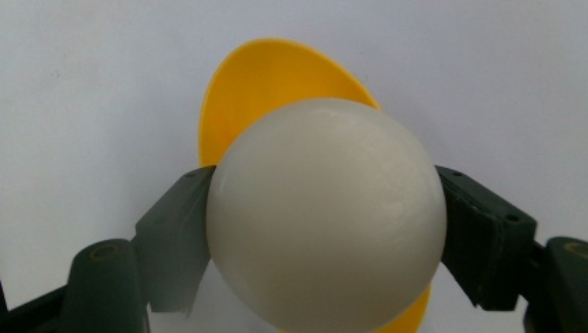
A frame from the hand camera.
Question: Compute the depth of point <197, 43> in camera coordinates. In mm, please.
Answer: About 178 millimetres.

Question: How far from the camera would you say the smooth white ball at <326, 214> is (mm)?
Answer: About 73 millimetres.

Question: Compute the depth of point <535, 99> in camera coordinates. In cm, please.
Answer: About 15.8 centimetres.

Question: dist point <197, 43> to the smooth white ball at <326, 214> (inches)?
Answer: About 5.9 inches.

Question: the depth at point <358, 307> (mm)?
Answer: About 75 millimetres.

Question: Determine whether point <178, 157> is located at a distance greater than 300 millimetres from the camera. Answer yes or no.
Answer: No.

